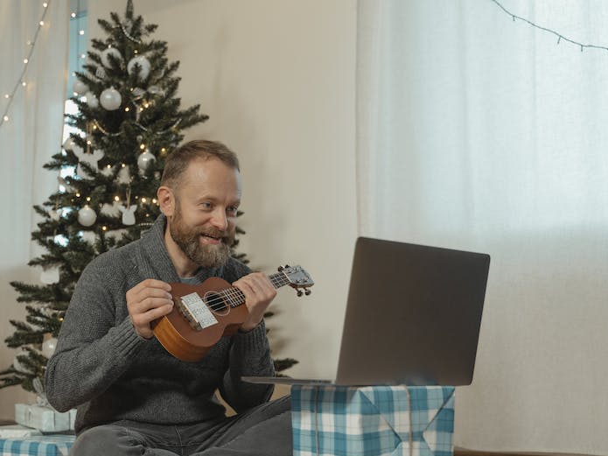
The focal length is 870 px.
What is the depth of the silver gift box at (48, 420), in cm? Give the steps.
Edges: (14, 414), (74, 424)
Actual size ≈ 17.7 cm
Size in pixels = sqrt((74 - 14)^2 + (424 - 414)^2) = 61 px
Depth = focal length * actual size / size in pixels = 870 * 17.7 / 61 = 252.4 cm
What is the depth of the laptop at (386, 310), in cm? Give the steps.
Edges: (244, 377), (472, 382)
Actual size ≈ 34.9 cm
Size in pixels = sqrt((472 - 244)^2 + (382 - 377)^2) = 228 px
Depth = focal length * actual size / size in pixels = 870 * 34.9 / 228 = 133.2 cm
